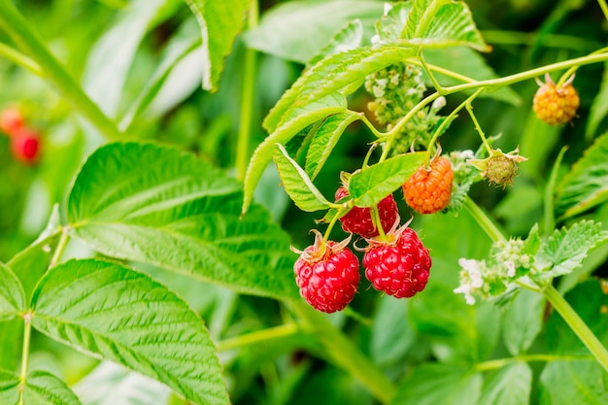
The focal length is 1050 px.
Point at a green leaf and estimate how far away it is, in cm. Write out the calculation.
Position in the image: (178, 219)
Edges: (79, 174), (290, 269)
Size in pixels = √((290 - 79)² + (269 - 174)²) = 231 px
Actual size ≈ 7.7 cm
Depth = focal length · actual size / size in pixels = 1050 · 7.7 / 231 = 35.0 cm
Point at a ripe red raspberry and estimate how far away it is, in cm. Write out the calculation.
Position in the image: (327, 275)
Edges: (318, 232), (330, 313)
Size in pixels = √((330 - 318)² + (313 - 232)²) = 82 px
Actual size ≈ 2.2 cm
Depth = focal length · actual size / size in pixels = 1050 · 2.2 / 82 = 28.2 cm
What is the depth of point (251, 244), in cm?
34.7
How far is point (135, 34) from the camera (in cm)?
46.1
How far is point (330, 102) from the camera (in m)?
0.270
